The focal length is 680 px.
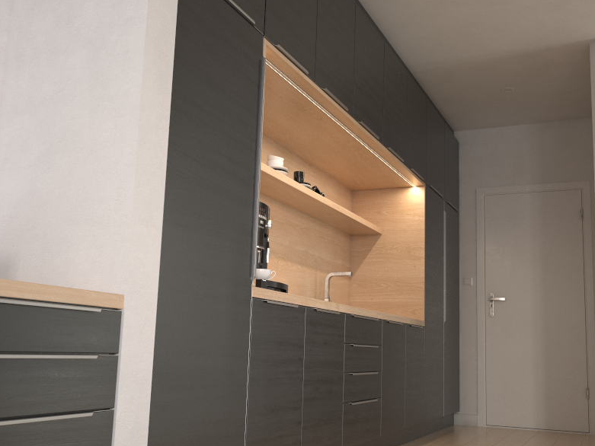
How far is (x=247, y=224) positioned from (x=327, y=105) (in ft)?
3.77

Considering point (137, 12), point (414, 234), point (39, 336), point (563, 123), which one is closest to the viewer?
point (39, 336)

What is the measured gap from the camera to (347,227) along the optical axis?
498 cm

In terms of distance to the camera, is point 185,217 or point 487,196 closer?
point 185,217

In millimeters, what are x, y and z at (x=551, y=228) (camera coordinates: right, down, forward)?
(2223, 50, 5862)

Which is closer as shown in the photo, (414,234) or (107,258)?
(107,258)

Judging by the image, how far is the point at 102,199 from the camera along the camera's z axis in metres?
2.08

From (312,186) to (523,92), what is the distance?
2.01m

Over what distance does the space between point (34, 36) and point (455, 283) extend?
4441mm

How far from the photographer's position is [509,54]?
4.74 m

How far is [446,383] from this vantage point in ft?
18.1

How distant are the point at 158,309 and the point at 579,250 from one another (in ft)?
15.1

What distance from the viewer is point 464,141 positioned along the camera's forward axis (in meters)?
6.35

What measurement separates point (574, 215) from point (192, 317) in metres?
4.49

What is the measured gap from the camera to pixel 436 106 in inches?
227

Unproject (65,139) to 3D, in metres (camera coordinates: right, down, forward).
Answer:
(-0.74, -0.27, 2.19)

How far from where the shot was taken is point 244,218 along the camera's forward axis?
8.61 feet

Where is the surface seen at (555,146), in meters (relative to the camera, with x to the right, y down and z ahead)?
(2.29, -0.68, 5.98)

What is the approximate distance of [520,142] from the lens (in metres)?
6.12

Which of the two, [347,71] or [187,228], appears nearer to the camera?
[187,228]

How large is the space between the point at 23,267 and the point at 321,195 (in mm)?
2285

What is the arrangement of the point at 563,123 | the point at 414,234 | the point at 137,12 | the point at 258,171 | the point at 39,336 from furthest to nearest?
the point at 563,123 → the point at 414,234 → the point at 258,171 → the point at 137,12 → the point at 39,336

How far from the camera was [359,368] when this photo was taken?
146 inches
